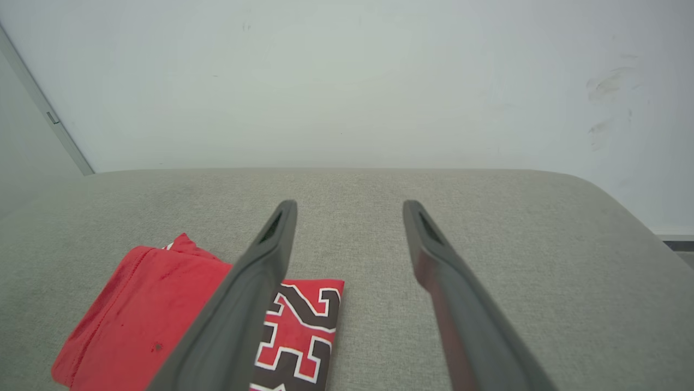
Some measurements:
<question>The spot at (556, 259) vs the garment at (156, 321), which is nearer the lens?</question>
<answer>The garment at (156, 321).</answer>
